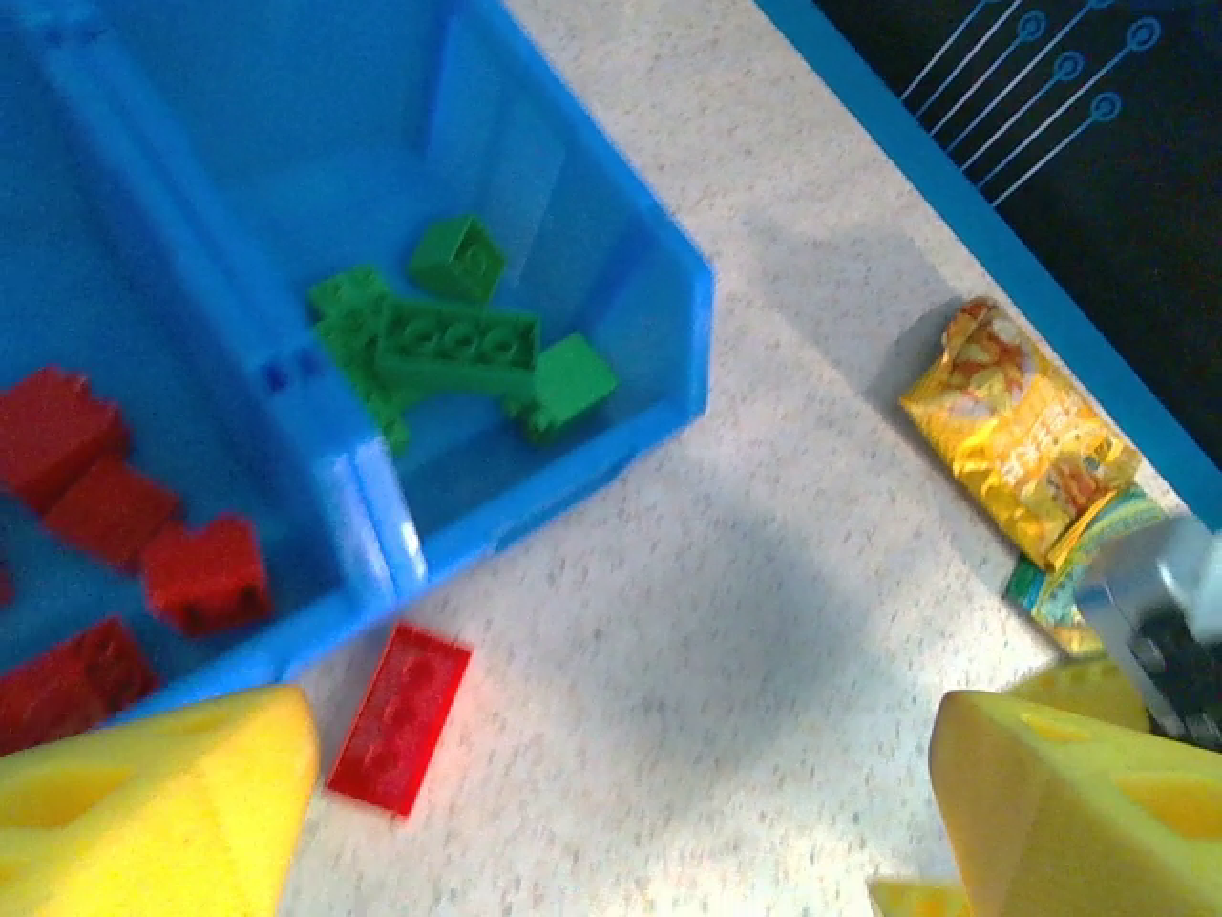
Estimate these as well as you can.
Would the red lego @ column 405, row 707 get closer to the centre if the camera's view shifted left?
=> Yes.
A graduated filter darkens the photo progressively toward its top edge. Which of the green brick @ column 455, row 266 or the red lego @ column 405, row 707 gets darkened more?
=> The green brick.
